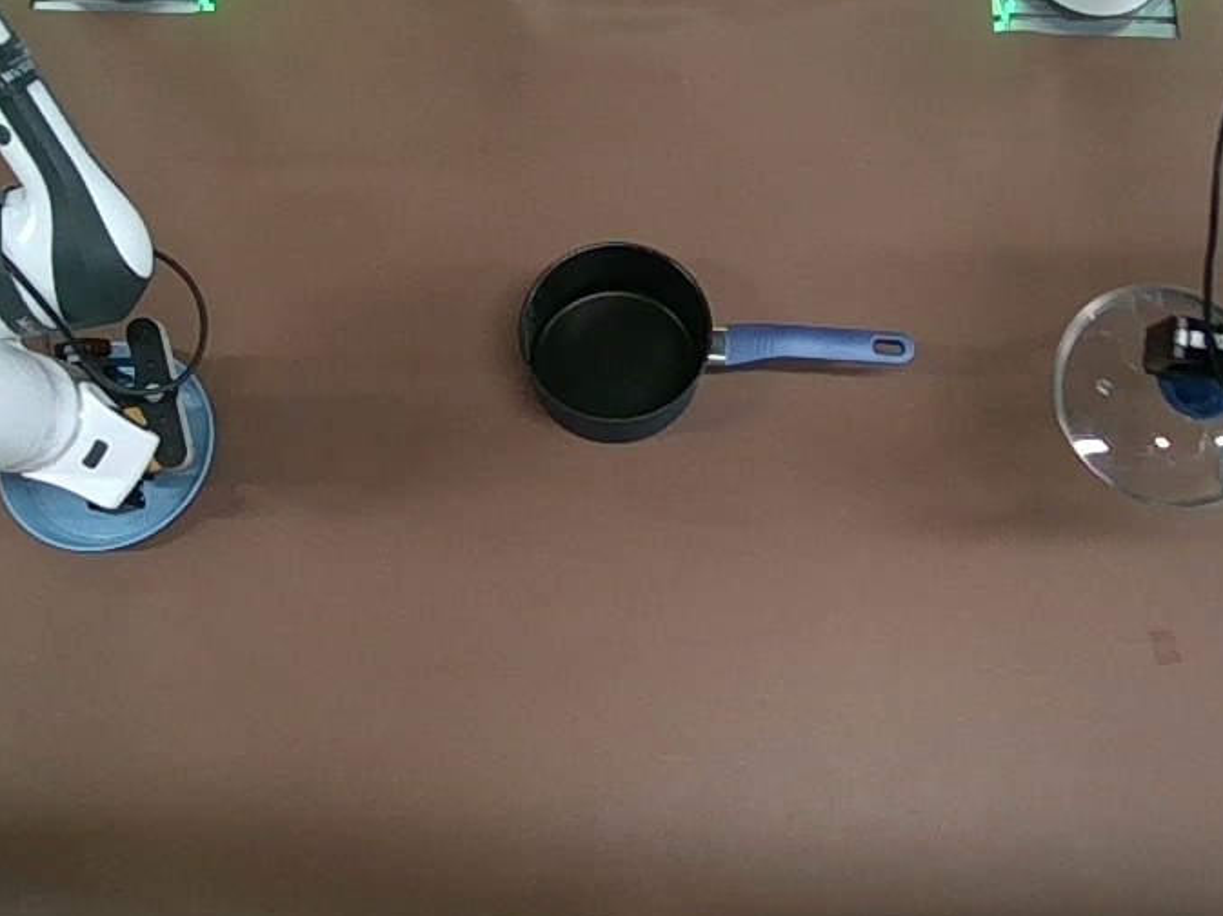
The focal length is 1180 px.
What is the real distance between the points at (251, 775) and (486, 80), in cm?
70.8
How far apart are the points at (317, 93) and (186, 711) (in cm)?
62.7
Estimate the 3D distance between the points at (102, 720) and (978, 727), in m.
0.753
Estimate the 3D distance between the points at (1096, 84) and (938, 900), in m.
0.816
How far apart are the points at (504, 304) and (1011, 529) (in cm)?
51.6
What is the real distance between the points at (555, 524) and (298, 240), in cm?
38.4
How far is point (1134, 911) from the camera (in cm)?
97.3
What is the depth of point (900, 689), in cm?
103.0
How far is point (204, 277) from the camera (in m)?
1.156
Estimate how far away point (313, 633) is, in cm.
104.4
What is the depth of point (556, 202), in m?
1.184
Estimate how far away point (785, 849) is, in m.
0.990
